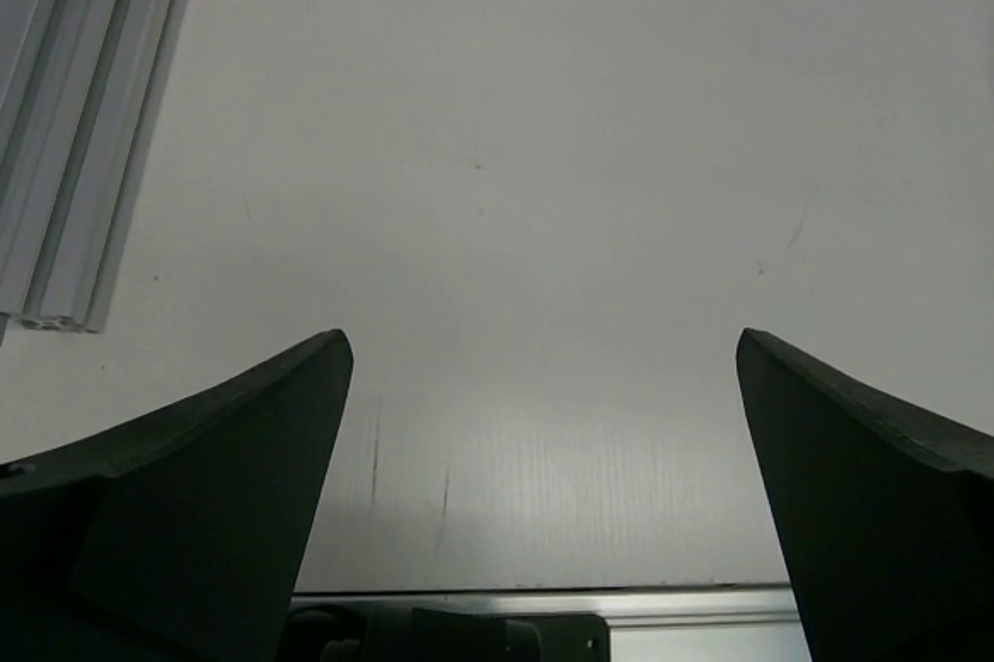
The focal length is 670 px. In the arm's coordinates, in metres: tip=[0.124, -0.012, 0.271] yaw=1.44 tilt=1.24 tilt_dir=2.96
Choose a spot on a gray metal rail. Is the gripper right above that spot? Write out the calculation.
Gray metal rail: at (86, 116)
Going straight down, the gripper lands at: (473, 445)
Offset right in the picture ~ -0.241 m
Offset up in the picture ~ 0.182 m
Picture right, in the arm's axes = (cos(yaw), sin(yaw)) = (cos(1.44), sin(1.44)) = (0.130, 0.991)
Picture up, in the arm's axes = (-sin(yaw), cos(yaw)) = (-0.991, 0.130)
Move = offset right * picture right + offset up * picture up = -0.241 * (0.130, 0.991) + 0.182 * (-0.991, 0.130) = (-0.212, -0.215) m
Goal = tip + move = (0.124, -0.012) + (-0.212, -0.215) = (-0.088, -0.227) m
Length of the move = sqrt((-0.212)**2 + (-0.215)**2) = 0.302 m
Lined up (within 0.02 m)? 0.302 >= 0.02, so no
